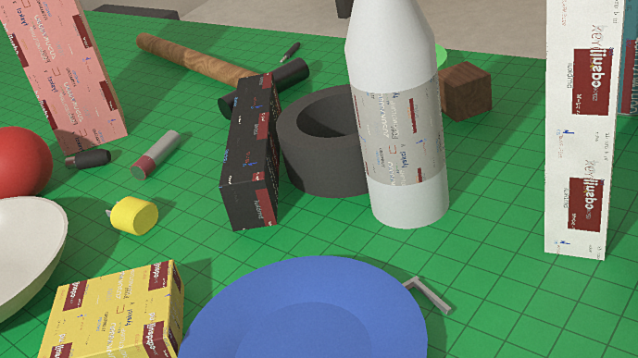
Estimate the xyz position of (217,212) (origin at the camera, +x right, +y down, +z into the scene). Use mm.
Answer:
(-88, 29, 535)

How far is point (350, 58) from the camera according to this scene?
41.2 centimetres

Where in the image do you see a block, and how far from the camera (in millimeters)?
[464, 91], 568 millimeters

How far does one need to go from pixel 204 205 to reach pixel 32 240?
0.149 m

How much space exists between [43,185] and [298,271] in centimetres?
30.8

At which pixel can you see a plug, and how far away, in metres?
(88, 159), 0.628 metres

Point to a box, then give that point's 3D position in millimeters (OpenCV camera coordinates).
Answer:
[252, 155], at (-55, -19, 510)

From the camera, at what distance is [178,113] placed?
0.710 meters

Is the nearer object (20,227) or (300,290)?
(300,290)

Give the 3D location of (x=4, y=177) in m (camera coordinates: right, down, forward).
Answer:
(-0.291, -0.002, 0.564)

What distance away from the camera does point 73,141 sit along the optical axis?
66.7cm

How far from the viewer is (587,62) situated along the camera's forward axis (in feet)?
1.120

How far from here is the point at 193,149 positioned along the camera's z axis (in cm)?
63.3

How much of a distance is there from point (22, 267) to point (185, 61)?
1.209ft

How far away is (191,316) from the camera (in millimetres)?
437

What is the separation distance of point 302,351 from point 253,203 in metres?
0.141

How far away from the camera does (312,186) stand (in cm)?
52.3

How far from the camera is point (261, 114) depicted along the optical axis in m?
0.568

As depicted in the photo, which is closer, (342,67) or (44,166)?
(44,166)
